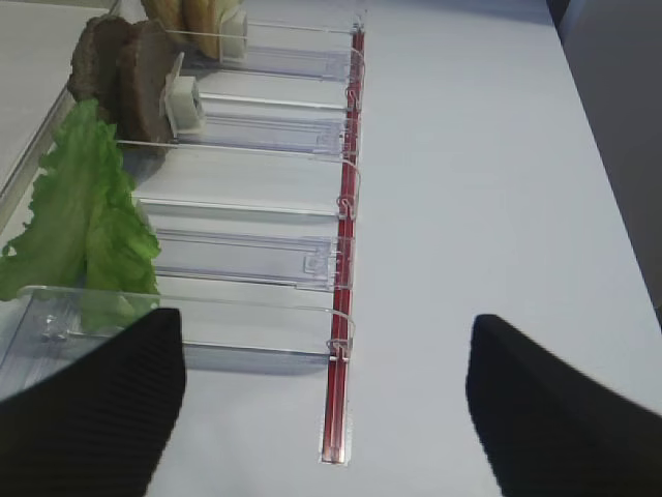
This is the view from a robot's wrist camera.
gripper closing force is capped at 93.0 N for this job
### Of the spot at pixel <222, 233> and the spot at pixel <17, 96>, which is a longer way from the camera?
The spot at pixel <17, 96> is more distant.

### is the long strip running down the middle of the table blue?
no, the strip down the middle is red.

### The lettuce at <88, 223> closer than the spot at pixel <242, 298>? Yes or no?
Yes.

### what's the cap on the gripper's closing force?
93.0 N

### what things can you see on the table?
lettuce, brown patties, bun pieces, clear plastic rack

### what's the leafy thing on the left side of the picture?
lettuce

